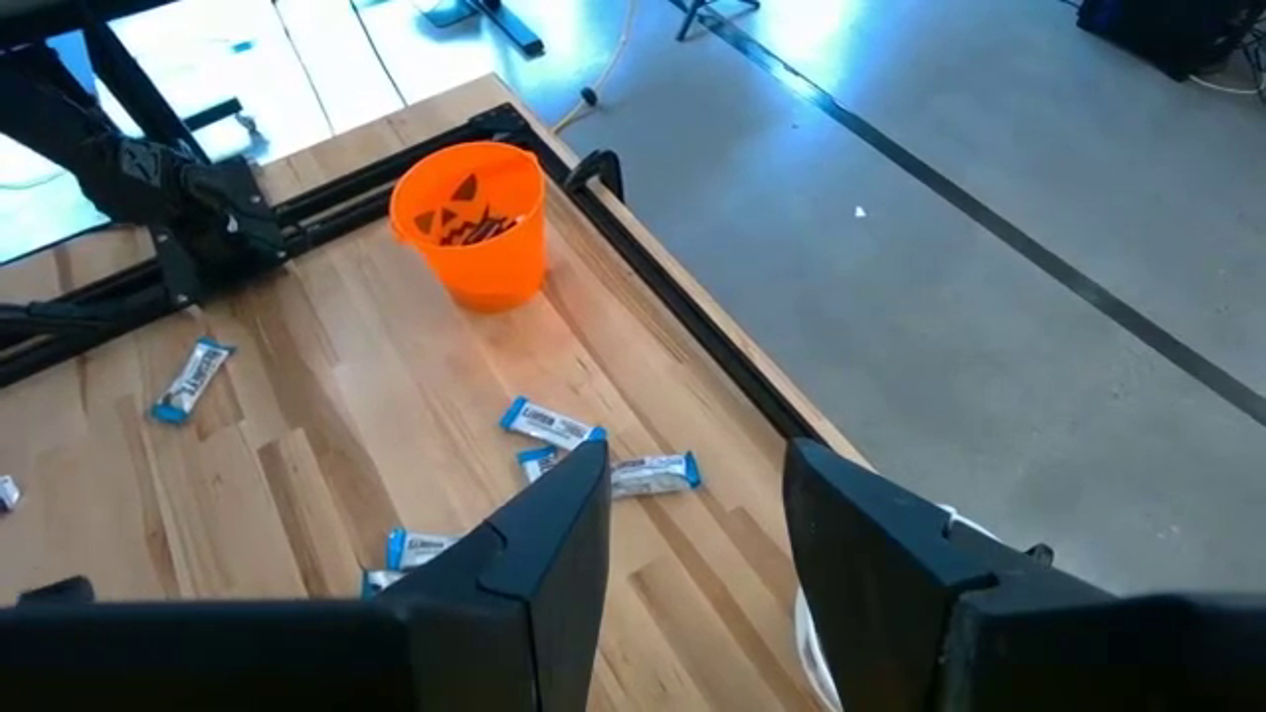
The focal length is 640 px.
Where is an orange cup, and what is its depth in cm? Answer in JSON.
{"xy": [467, 196], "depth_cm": 68.4}
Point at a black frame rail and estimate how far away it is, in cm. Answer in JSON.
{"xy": [125, 299], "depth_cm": 67.6}
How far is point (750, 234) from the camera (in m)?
1.908
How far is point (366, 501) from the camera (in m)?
0.560
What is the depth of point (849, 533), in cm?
7.9
